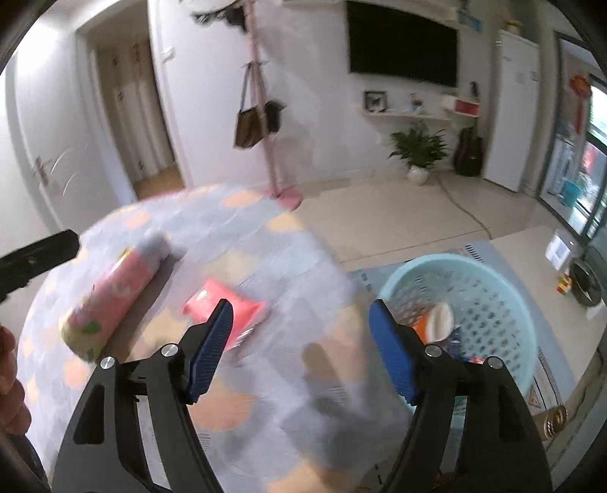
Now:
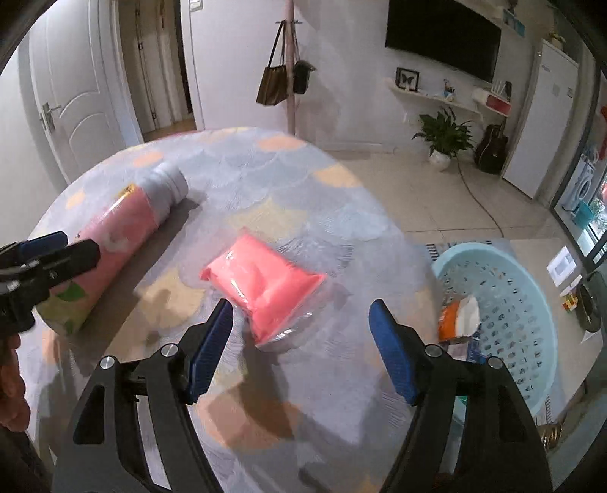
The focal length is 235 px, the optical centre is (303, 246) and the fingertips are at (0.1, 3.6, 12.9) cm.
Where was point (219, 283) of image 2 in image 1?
[195, 314]
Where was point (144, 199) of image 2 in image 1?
[139, 259]
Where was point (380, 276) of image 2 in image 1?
[310, 299]
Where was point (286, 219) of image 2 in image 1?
[243, 263]
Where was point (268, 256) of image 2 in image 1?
[228, 292]
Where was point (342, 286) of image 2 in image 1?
[280, 310]
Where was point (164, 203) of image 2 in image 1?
[154, 259]
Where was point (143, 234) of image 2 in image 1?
[141, 284]
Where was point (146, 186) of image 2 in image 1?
[139, 250]
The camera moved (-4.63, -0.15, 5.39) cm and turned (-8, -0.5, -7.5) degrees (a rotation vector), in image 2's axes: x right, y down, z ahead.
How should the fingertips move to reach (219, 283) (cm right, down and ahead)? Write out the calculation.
In image 1: (195, 314)
Lens distortion: too large to triangulate
Depth by eye ~ 12.6 cm
Right of the camera ~ -4.8 cm
Down from the camera ~ 2.1 cm
Offset = (right, down, depth) - fingertips = (-4.8, 2.1, 12.6) - (0.1, 3.6, 12.9) = (-4.9, -1.5, -0.3) cm
Is that point where the fingertips would close? maybe
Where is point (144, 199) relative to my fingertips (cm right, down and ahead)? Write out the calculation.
In image 1: (139, 259)
Lens distortion: too large to triangulate
Depth by eye ~ 14.5 cm
Right of the camera ~ -12.0 cm
Down from the camera ~ -3.6 cm
Offset = (right, down, depth) - fingertips = (-12.0, -3.6, 14.5) - (0.1, 3.6, 12.9) = (-12.1, -7.2, 1.6) cm
Is that point where the fingertips would close? no
